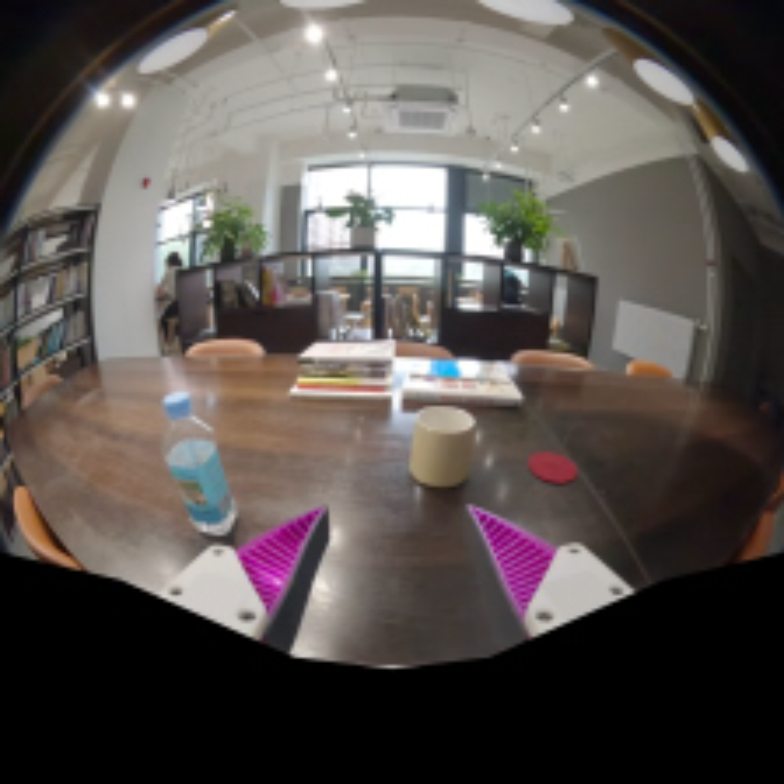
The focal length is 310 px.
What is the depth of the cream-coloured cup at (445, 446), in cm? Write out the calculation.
Actual size ≈ 8.5 cm
Opposite edges: (411, 446), (474, 446)
Size in the image = 474 - 411 = 63 px
Distance = focal length * actual size / size in the image = 310 * 8.5 / 63 = 41.8 cm
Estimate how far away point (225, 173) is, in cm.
420.0
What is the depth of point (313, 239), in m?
5.544
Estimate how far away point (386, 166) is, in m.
4.938
